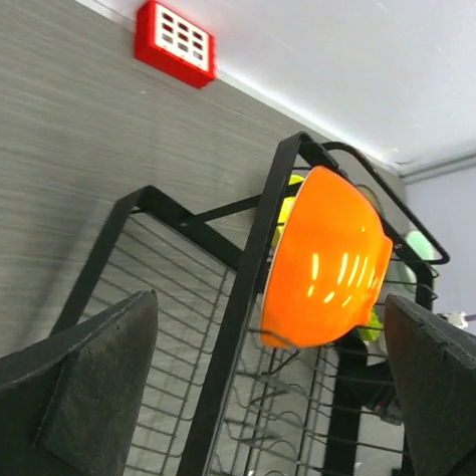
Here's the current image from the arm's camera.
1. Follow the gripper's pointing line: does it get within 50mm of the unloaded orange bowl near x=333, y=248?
Nope.
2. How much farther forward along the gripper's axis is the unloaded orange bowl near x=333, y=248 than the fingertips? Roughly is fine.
7cm.
